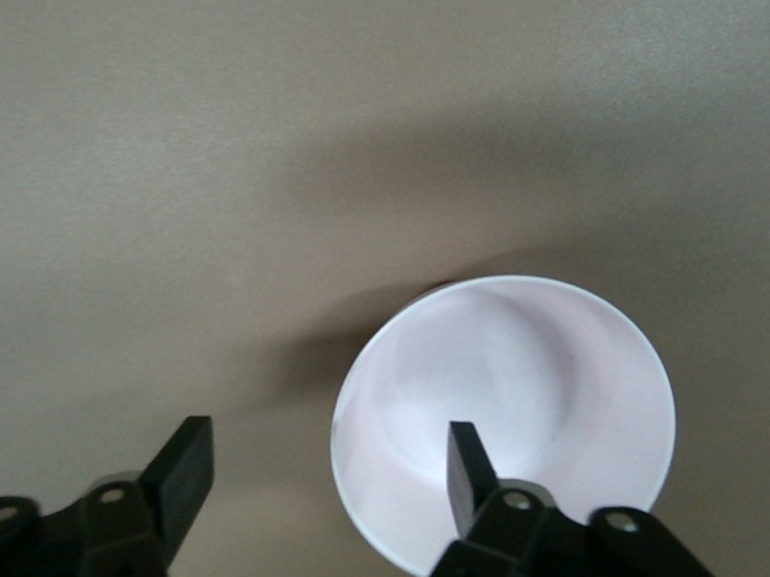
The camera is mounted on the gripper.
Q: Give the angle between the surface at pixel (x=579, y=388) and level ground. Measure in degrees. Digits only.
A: 48
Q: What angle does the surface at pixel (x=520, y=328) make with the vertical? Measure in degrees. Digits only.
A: 83
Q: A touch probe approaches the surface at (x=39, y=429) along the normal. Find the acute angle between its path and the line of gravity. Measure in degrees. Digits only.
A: 0
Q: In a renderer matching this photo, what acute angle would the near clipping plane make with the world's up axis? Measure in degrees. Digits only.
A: 76
